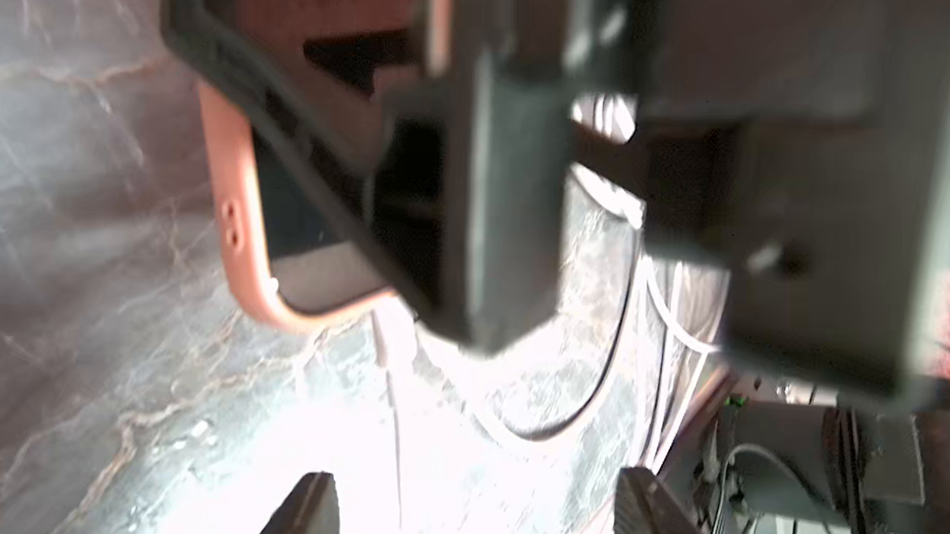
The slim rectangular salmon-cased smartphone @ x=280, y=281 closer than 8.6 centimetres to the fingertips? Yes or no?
yes
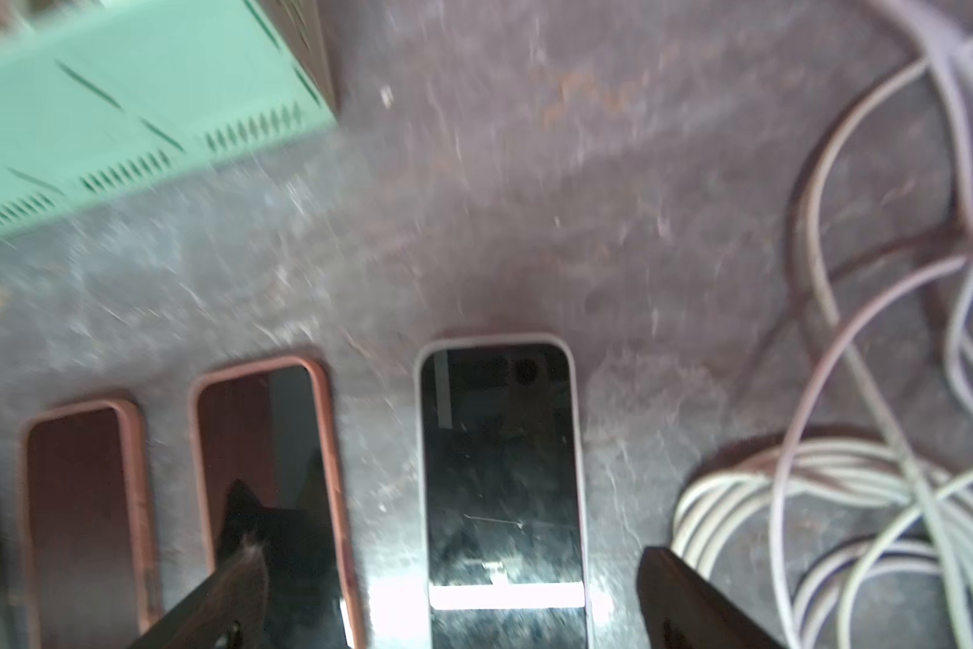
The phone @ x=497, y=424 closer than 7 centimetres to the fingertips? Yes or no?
no
